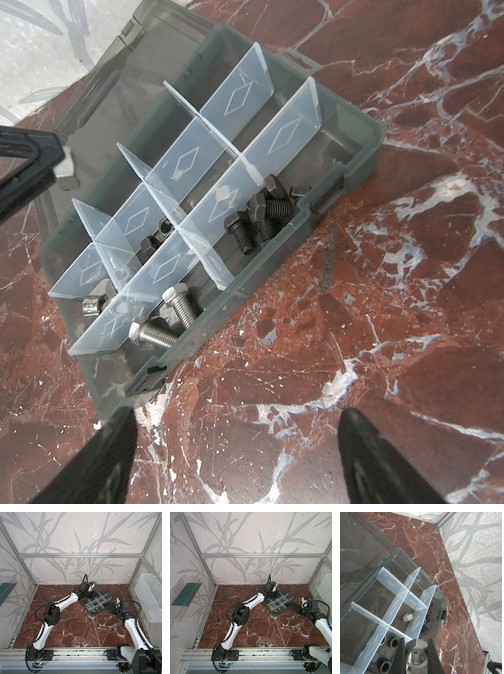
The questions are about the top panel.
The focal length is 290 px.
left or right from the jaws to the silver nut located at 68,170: left
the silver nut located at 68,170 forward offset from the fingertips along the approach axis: 0.132 m
